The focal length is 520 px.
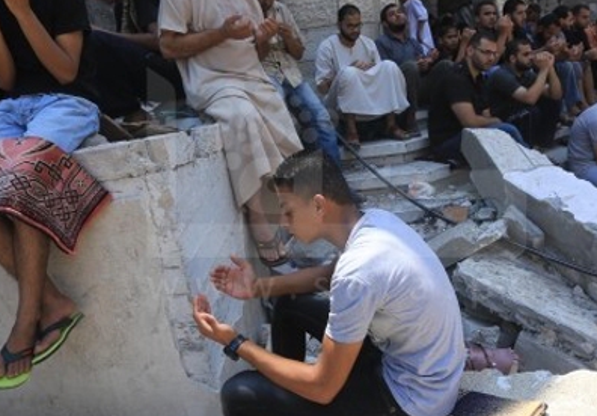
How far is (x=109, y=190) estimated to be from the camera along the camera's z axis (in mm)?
1830

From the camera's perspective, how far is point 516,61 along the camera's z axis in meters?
4.16

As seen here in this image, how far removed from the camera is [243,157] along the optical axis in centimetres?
239

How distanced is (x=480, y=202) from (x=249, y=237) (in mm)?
1464

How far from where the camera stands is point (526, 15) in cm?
493

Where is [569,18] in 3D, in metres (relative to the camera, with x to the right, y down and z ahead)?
(2.69, -1.88, 5.08)

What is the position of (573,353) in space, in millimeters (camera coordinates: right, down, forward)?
(1313, 690, 2562)

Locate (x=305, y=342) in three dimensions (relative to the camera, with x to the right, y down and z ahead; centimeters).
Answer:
(3, 52, 210)

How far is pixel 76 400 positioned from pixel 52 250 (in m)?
0.60

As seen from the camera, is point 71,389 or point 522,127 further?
point 522,127

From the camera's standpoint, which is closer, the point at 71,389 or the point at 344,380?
the point at 344,380

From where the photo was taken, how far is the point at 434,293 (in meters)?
1.53

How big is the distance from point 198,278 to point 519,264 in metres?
1.82

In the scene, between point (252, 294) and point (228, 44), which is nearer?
point (252, 294)

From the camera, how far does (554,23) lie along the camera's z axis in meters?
4.89

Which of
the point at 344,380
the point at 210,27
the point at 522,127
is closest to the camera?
the point at 344,380

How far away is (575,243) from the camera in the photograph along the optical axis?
283 centimetres

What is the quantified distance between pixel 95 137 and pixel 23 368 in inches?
32.0

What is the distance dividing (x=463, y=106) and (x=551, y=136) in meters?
1.58

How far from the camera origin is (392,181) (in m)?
2.96

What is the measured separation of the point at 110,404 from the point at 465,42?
4.25m

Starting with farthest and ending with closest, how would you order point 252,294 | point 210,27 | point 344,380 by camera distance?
point 210,27, point 252,294, point 344,380

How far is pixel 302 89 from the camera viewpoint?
3.21 meters
